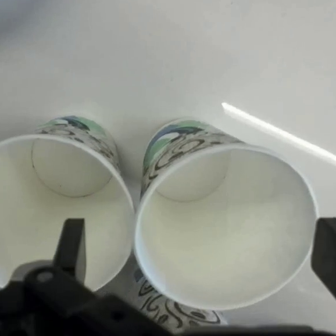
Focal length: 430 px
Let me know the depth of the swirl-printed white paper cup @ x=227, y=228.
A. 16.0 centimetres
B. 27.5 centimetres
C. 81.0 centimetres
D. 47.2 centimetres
B. 27.5 centimetres
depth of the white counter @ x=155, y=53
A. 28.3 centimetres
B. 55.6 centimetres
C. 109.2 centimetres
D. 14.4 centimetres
A. 28.3 centimetres
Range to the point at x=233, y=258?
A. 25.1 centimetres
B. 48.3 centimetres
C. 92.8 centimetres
A. 25.1 centimetres
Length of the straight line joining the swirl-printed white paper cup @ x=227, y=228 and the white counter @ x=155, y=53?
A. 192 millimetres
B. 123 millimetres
B. 123 millimetres
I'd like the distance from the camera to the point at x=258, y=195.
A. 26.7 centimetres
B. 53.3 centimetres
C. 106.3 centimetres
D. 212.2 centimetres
A. 26.7 centimetres
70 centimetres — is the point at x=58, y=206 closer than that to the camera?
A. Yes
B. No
A. Yes
